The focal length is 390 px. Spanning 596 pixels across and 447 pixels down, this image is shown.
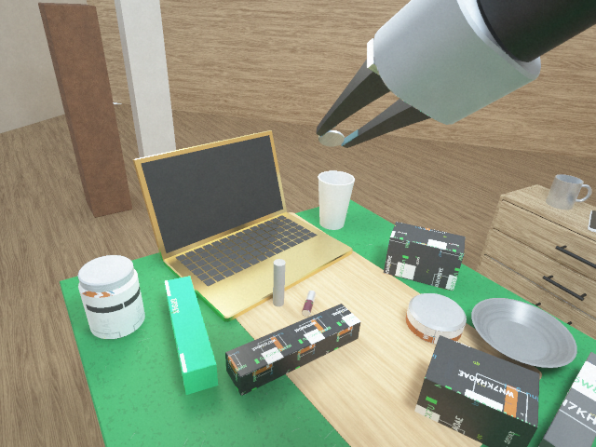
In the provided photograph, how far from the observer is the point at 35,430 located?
1.13 metres

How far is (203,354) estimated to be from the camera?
50.0cm

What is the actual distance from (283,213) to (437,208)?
72.70 inches

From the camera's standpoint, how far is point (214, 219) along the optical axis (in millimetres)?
783

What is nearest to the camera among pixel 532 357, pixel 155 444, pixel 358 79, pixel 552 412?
pixel 358 79

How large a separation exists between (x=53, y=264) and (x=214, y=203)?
142.2cm

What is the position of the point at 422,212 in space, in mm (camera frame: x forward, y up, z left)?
(2433, 66, -768)

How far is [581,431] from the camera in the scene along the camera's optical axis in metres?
0.43

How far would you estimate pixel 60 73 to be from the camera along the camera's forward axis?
1823 millimetres

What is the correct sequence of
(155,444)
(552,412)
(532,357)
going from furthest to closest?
(532,357), (552,412), (155,444)

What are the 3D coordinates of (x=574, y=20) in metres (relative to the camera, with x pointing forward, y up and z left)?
(0.195, 0.100, -0.137)

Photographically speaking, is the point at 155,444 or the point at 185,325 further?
the point at 185,325

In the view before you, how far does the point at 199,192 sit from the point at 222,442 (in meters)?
0.45

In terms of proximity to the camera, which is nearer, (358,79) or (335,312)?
(358,79)

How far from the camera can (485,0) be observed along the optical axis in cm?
20.9

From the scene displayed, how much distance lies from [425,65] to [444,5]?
0.106 feet

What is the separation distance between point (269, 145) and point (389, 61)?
62.8cm

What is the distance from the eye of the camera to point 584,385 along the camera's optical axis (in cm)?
48.5

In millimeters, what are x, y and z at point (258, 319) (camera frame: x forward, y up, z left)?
(614, -150, 62)

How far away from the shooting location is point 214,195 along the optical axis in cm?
77.8

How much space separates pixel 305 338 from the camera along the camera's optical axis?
1.758ft

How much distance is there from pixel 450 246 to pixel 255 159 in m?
0.42
